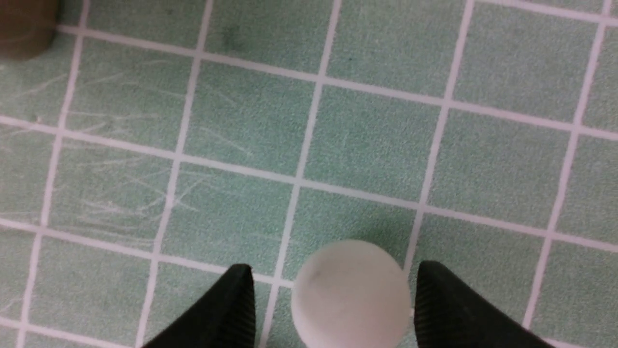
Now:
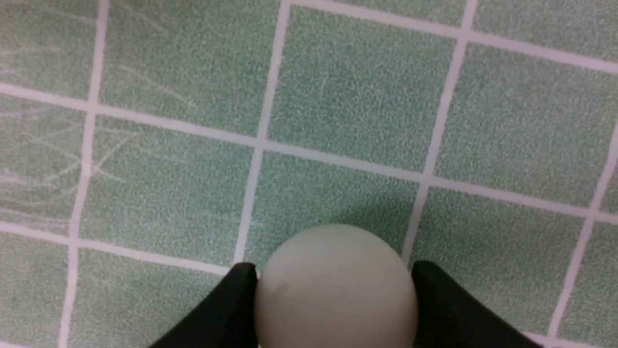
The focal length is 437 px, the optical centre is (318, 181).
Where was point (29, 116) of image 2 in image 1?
[131, 163]
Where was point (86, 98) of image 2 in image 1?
[174, 150]
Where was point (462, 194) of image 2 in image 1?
[450, 219]
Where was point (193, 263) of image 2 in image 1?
hidden
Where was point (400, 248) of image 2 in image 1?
[402, 261]
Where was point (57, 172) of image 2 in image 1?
[147, 204]
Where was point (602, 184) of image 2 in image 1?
[556, 211]
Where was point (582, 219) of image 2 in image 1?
[542, 238]
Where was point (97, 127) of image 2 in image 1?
[180, 171]
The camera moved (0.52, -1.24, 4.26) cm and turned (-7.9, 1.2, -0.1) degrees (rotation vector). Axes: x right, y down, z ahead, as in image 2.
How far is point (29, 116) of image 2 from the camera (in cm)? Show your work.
In image 1: (131, 163)
Lens distortion: small
With the camera's turn undone = (131, 163) rotated by (7.9, -1.2, 0.1) degrees = (117, 101)
Parallax in x = 117 − 29 = 88 px
Pixels from centre = 117 − 318 = -201 px
Depth = (focal length × move right − pixels from centre × move ahead) ÷ parallax = (437 × 0.52 − (-201) × 4.26) ÷ 88 = (227.24 − (-856.26)) ÷ 88 = 1083.5 ÷ 88 = 12.3 cm
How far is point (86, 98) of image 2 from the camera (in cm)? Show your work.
In image 1: (174, 150)
Lens distortion: small
With the camera's turn undone = (174, 150) rotated by (7.9, -1.2, 0.1) degrees = (161, 88)
Parallax in x = 161 − 86 = 75 px
Pixels from centre = 161 − 318 = -157 px
Depth = (focal length × move right − pixels from centre × move ahead) ÷ parallax = (437 × 0.52 − (-157) × 4.26) ÷ 75 = (227.24 − (-668.82)) ÷ 75 = 896.06 ÷ 75 = 11.9 cm
